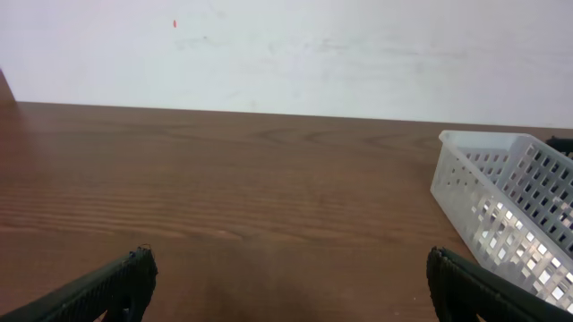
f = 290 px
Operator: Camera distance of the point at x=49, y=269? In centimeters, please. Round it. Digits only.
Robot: 27
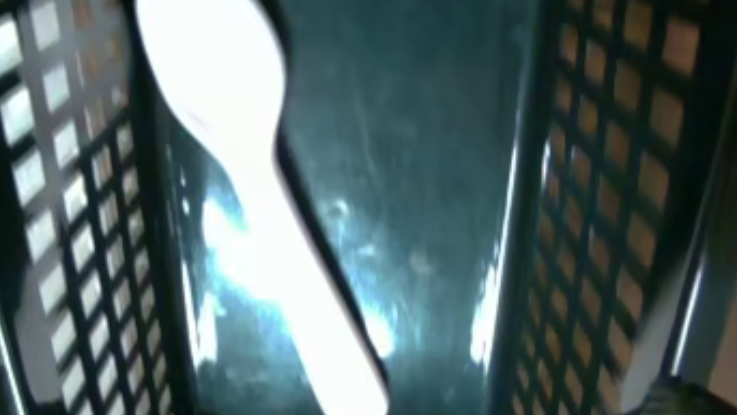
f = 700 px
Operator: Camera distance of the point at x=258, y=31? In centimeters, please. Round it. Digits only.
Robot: 17
